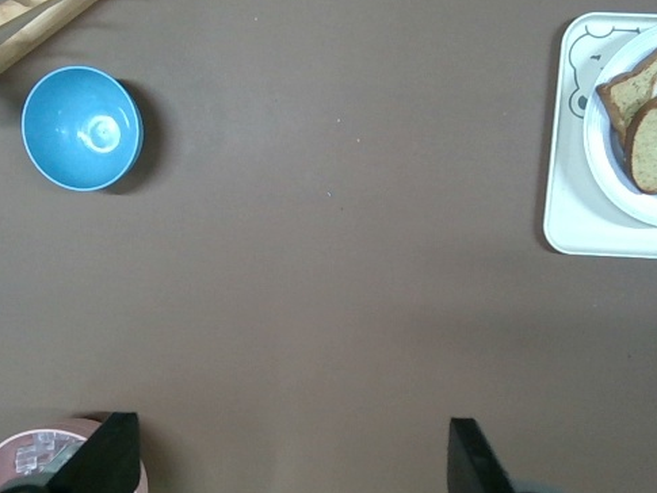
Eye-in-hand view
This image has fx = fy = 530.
Prompt: Camera-to-point 113,136 range, in m? Format: JSON
Response: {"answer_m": 0.613}

Prompt: Camera-to-point 469,459 range, in m? Format: JSON
Response: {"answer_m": 0.127}

Prompt: Camera-to-point 607,251 range, in m? Format: JSON
Response: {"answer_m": 0.607}

Prompt: Camera-to-point 239,423 range, in m? Format: JSON
Response: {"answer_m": 0.665}

Prompt: Camera-to-point 61,337 range, in m? Format: JSON
Response: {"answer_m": 0.664}

Prompt: Camera-to-point 587,75 range, in m? Format: JSON
Response: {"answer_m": 0.586}

Prompt: What is the Euclidean distance between point 61,337 and point 113,136, in m? Format: JSON
Response: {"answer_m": 0.266}

Prompt: I want to know how far point 180,281 is from the camera. Use m. Format: JSON
Response: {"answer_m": 0.645}

